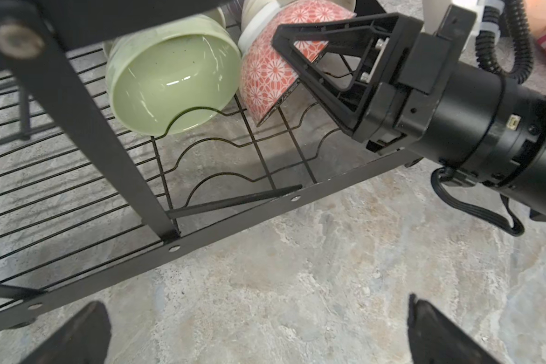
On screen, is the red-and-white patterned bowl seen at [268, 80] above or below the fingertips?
In the image, the red-and-white patterned bowl seen at [268, 80] is above the fingertips.
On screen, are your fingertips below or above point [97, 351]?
In the picture, the fingertips are above point [97, 351].
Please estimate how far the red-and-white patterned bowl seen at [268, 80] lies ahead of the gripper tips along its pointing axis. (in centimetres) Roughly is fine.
Looks like 16 centimetres.
